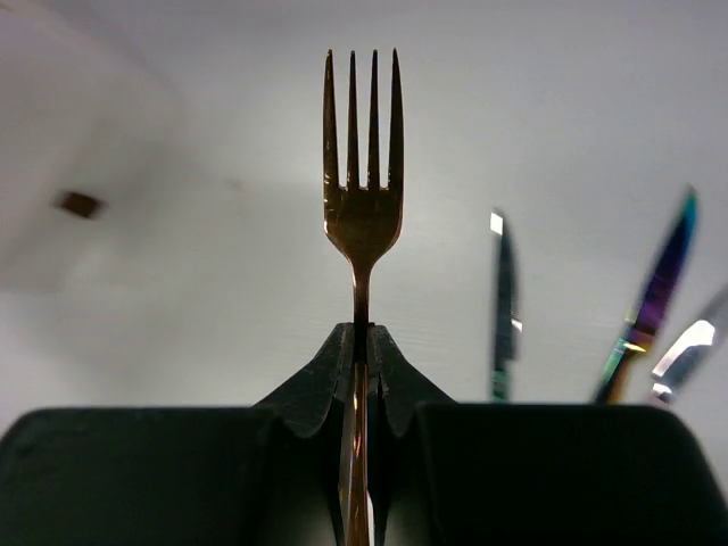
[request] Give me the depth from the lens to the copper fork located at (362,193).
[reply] 13.5 cm
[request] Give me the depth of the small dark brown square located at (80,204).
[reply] 45.1 cm
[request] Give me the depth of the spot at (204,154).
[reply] 41.0 cm
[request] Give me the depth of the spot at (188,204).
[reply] 41.2 cm
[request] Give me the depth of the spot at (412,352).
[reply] 33.7 cm
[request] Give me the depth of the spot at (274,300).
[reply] 37.7 cm
